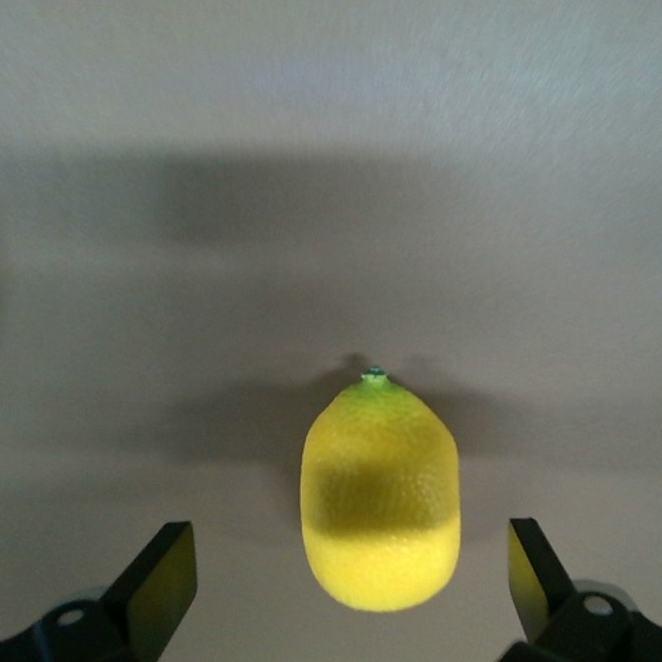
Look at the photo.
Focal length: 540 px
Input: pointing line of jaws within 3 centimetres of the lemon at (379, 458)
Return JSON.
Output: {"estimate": true}
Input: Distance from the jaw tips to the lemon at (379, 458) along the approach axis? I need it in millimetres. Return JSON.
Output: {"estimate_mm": 11}
